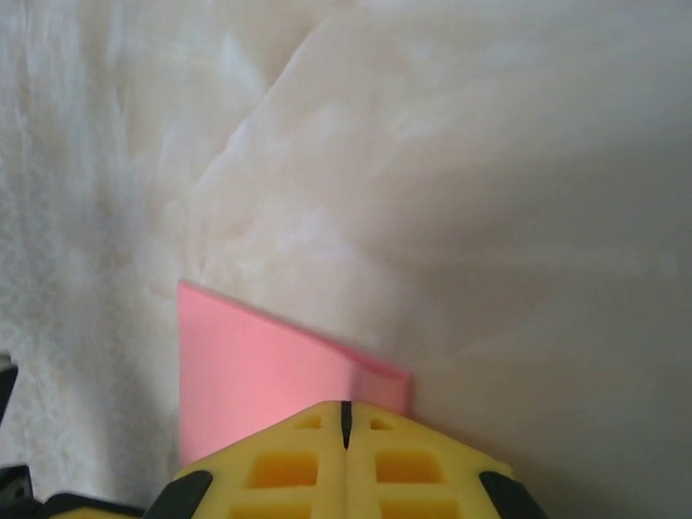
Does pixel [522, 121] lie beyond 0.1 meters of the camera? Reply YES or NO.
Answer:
NO
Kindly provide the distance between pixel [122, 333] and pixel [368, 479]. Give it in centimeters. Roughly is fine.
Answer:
Approximately 17 centimeters
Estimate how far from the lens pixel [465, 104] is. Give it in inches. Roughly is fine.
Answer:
Approximately 3 inches
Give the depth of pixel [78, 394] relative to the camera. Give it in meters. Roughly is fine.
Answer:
Approximately 0.25 meters
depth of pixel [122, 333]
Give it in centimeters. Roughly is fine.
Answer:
Approximately 19 centimeters
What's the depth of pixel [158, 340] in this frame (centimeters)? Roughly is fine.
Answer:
Approximately 17 centimeters
